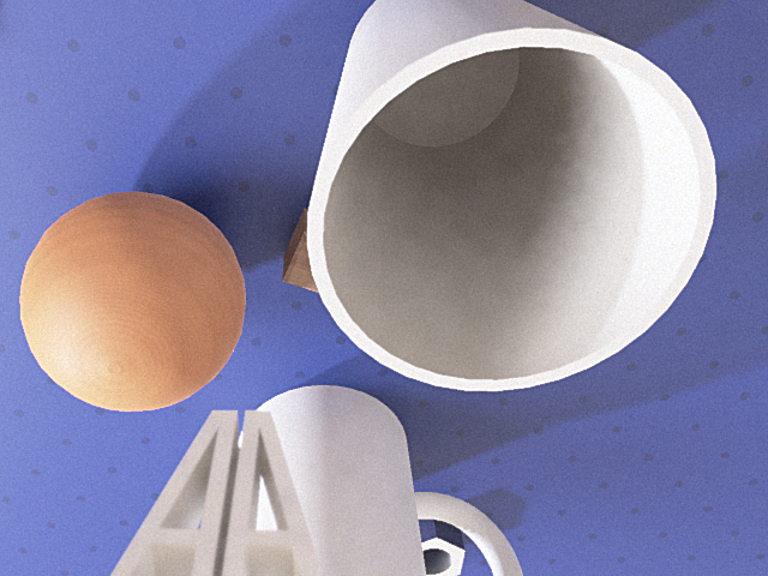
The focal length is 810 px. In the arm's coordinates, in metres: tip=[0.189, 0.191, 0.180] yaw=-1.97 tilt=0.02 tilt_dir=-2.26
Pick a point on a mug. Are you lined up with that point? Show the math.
Mug: at (365, 487)
Going straight down, the gripper lands at: (280, 67)
Offset right in the picture ≈ 0.027 m
Offset up in the picture ≈ -0.124 m
Picture right, in the arm's axes = (cos(yaw), sin(yaw)) = (cos(-1.97), sin(-1.97)) = (-0.389, -0.921)
Picture up, in the arm's axes = (-sin(yaw), cos(yaw)) = (0.921, -0.389)
Move = offset right * picture right + offset up * picture up = 0.027 * (-0.389, -0.921) + (-0.124) * (0.921, -0.389) = (-0.125, 0.023) m
New position = tip + move = (0.189, 0.191) + (-0.125, 0.023) = (0.064, 0.214) m
Distance to move = sqrt((-0.125)^2 + 0.023^2) = 0.127 m
Lined up (within 0.02 m)? 0.127 >= 0.02, so no
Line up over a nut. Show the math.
Nut: at (444, 540)
Going straight down, the gripper lands at: (280, 67)
Offset right in the picture ≈ 0.064 m
Offset up in the picture ≈ -0.193 m
Picture right, in the arm's axes = (cos(yaw), sin(yaw)) = (cos(-1.97), sin(-1.97)) = (-0.389, -0.921)
Picture up, in the arm's axes = (-sin(yaw), cos(yaw)) = (0.921, -0.389)
Move = offset right * picture right + offset up * picture up = 0.064 * (-0.389, -0.921) + (-0.193) * (0.921, -0.389) = (-0.203, 0.016) m
New position = tip + move = (0.189, 0.191) + (-0.203, 0.016) = (-0.014, 0.207) m
Distance to move = sqrt((-0.203)^2 + 0.016^2) = 0.204 m
Lined up before the move (within 0.02 m)? 0.204 >= 0.02, so no
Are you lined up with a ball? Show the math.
Ball: at (132, 301)
Going straight down, the gripper lands at: (280, 67)
Offset right in the picture ≈ -0.039 m
Offset up in the picture ≈ -0.045 m
Picture right, in the arm's axes = (cos(yaw), sin(yaw)) = (cos(-1.97), sin(-1.97)) = (-0.389, -0.921)
Picture up, in the arm's axes = (-sin(yaw), cos(yaw)) = (0.921, -0.389)
Move = offset right * picture right + offset up * picture up = -0.039 * (-0.389, -0.921) + (-0.045) * (0.921, -0.389) = (-0.026, 0.053) m
New position = tip + move = (0.189, 0.191) + (-0.026, 0.053) = (0.163, 0.244) m
Distance to move = sqrt((-0.026)^2 + 0.053^2) = 0.059 m
Lined up (within 0.02 m)? 0.059 >= 0.02, so no
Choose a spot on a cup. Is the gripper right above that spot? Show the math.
Cup: at (503, 193)
Going straight down, the gripper lands at: (280, 67)
Offset right in the picture ≈ 0.062 m
Offset up in the picture ≈ -0.023 m
Picture right, in the arm's axes = (cos(yaw), sin(yaw)) = (cos(-1.97), sin(-1.97)) = (-0.389, -0.921)
Picture up, in the arm's axes = (-sin(yaw), cos(yaw)) = (0.921, -0.389)
Move = offset right * picture right + offset up * picture up = 0.062 * (-0.389, -0.921) + (-0.023) * (0.921, -0.389) = (-0.045, -0.048) m
New position = tip + move = (0.189, 0.191) + (-0.045, -0.048) = (0.144, 0.143) m
Distance to move = sqrt((-0.045)^2 + (-0.048)^2) = 0.066 m
Lined up (within 0.02 m)? 0.066 >= 0.02, so no
